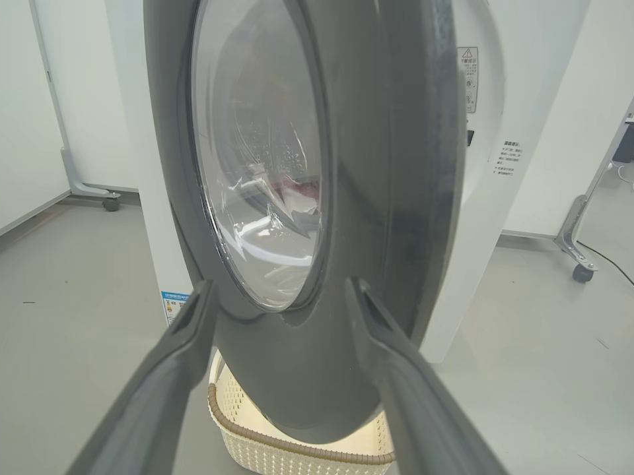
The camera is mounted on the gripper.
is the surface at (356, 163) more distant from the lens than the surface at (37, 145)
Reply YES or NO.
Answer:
NO
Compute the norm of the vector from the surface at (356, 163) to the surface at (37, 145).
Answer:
Around 111.4 cm, point to point.
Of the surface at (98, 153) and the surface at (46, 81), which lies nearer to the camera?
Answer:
the surface at (46, 81)
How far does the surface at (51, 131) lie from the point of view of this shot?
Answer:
That's 86.8 cm.
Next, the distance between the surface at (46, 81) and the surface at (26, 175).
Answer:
approx 28.1 cm
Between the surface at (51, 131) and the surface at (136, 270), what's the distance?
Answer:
Just about 53.0 cm.
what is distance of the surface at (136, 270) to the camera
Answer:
It's about 80.1 cm away.
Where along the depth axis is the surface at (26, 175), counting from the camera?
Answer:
Approximately 81.6 cm.
